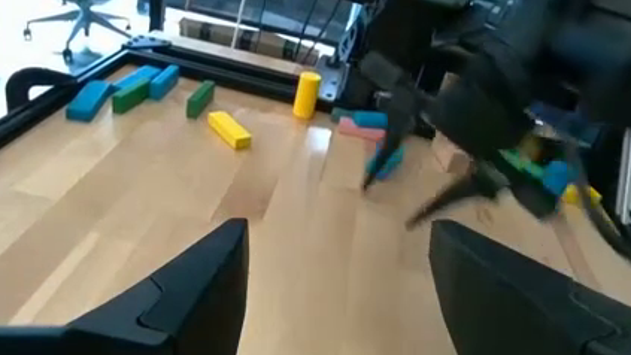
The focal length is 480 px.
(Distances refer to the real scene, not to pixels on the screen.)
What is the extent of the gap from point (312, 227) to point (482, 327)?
0.401 metres

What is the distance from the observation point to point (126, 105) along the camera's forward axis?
59.7cm

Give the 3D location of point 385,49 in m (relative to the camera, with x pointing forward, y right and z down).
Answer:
(0.649, 0.093, -0.172)

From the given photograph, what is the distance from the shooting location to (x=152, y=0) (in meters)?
2.145

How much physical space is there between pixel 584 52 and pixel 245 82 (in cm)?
50.0

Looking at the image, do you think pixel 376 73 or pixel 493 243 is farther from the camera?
pixel 376 73

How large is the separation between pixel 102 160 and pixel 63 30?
2878 millimetres

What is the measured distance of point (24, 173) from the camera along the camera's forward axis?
45.5 cm

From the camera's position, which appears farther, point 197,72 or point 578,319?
point 197,72

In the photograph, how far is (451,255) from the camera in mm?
96

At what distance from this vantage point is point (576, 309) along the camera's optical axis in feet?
0.224

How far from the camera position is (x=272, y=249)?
44.4 cm

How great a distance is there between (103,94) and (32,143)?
0.426ft

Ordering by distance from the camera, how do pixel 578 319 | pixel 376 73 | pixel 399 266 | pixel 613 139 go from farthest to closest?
pixel 613 139 → pixel 399 266 → pixel 376 73 → pixel 578 319

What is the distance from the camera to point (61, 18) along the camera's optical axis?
271.2 centimetres

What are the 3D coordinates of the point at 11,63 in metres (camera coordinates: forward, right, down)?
(2.406, -1.601, -0.599)

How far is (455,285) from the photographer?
0.311 feet

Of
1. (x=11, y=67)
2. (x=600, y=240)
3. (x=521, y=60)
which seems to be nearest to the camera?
(x=521, y=60)

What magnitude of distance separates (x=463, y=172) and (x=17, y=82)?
1.855 feet

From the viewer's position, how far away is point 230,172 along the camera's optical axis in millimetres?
535

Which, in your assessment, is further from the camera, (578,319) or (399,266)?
(399,266)

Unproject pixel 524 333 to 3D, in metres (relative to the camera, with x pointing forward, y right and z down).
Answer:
(0.073, 0.030, 0.023)

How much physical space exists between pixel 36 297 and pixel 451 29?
0.893 metres
